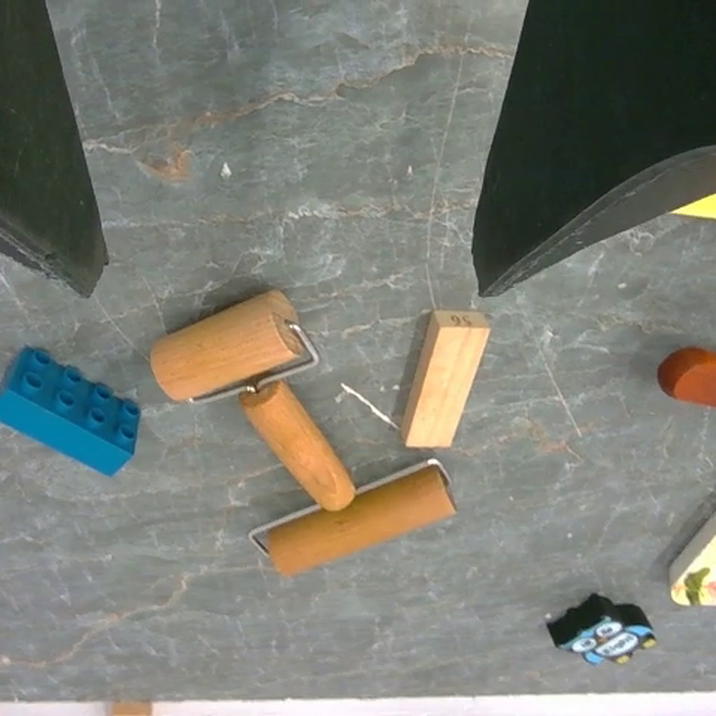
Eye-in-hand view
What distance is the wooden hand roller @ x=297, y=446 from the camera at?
30 cm
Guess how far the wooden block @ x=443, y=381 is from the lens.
31 cm
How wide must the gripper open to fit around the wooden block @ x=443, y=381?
3 cm
